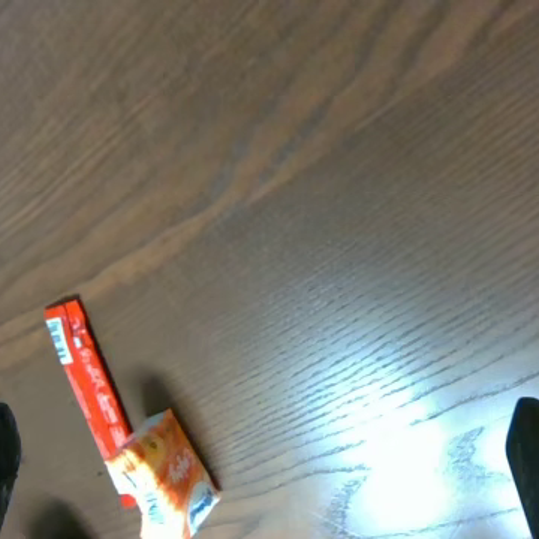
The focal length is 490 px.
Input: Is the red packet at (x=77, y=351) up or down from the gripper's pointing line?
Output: It's down.
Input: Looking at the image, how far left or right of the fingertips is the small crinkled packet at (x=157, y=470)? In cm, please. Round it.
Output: Probably 6cm left.
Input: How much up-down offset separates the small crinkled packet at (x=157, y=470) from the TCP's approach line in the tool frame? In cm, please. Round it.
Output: That's 17cm down, gripper frame.
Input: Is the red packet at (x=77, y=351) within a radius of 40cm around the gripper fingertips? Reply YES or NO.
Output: YES.
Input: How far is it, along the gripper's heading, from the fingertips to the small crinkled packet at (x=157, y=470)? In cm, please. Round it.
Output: About 15cm.
